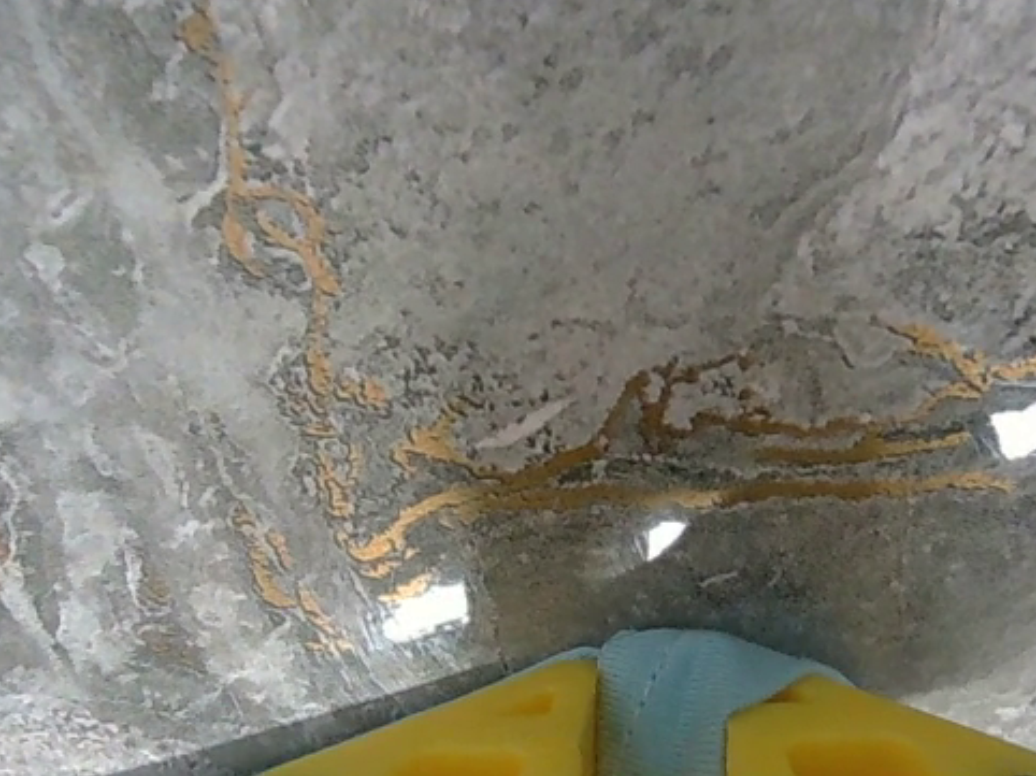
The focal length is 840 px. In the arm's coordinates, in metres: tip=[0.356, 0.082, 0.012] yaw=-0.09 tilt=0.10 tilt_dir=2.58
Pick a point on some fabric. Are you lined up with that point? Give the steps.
Fabric: pixel (673, 686)
Where the gripper would land: (655, 694)
Offset right in the picture: about 0.002 m
Offset up in the picture: about 0.007 m
Picture right, in the arm's axes = (cos(yaw), sin(yaw)) = (cos(-0.09), sin(-0.09)) = (0.996, -0.090)
Picture up, in the arm's axes = (-sin(yaw), cos(yaw)) = (0.090, 0.996)
Move = offset right * picture right + offset up * picture up = 0.002 * (0.996, -0.090) + 0.007 * (0.090, 0.996) = (0.003, 0.007) m
Target = tip + move = (0.356, 0.082) + (0.003, 0.007) = (0.359, 0.089) m
Distance to move = sqrt(0.003^2 + 0.007^2) = 0.008 m
Lined up (within 0.02 m)? 0.008 < 0.02, so yes
